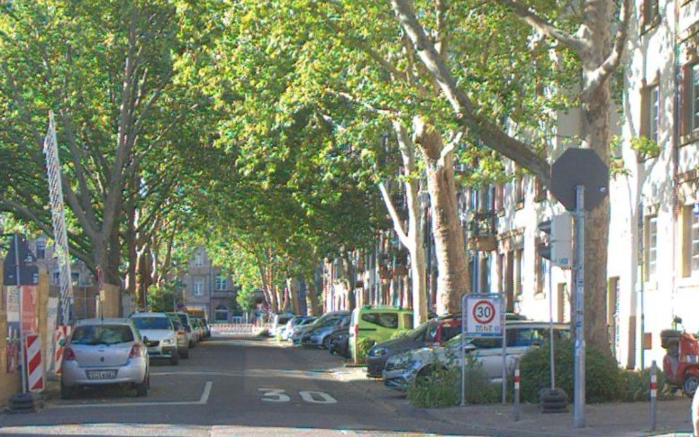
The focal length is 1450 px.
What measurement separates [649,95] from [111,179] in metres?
40.9

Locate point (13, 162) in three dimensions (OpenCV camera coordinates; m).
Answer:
(-16.06, -2.53, 69.80)

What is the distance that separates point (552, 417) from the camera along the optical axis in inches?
887

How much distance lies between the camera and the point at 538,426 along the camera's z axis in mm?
21736

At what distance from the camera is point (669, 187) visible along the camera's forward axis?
116 ft

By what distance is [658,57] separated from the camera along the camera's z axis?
120 ft

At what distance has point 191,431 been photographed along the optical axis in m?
20.6

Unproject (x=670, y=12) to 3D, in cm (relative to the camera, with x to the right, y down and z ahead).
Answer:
(780, -475, 3574)

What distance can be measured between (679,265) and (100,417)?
16550 millimetres

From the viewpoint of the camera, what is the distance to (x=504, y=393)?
80.7 ft

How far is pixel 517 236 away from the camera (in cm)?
5361

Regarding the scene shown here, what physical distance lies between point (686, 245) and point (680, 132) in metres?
2.57

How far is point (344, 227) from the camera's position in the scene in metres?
68.2

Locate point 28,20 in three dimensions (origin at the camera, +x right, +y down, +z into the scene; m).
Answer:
(-12.89, -7.54, 59.14)

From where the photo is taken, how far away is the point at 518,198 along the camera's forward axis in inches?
2125
